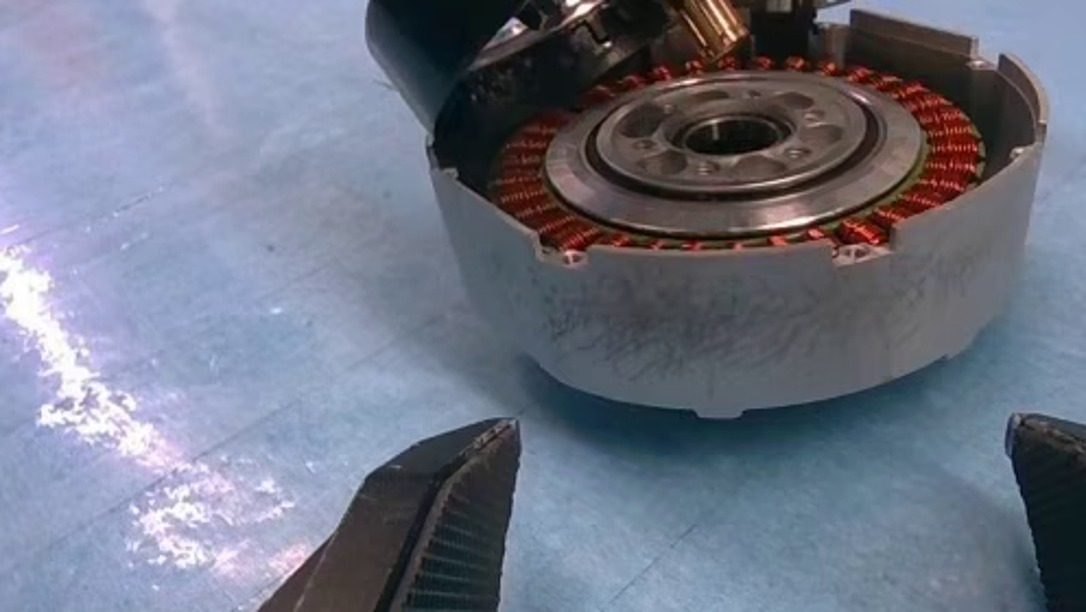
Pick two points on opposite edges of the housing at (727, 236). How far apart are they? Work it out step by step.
True span ≈ 8.2 cm
Opposite edges: (477, 304), (1040, 152)
Span in pixels = sqrt((1040 - 477)^2 + (304 - 152)^2) = 583 px
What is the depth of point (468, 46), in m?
0.11
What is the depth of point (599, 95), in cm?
15.5
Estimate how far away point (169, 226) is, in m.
0.20
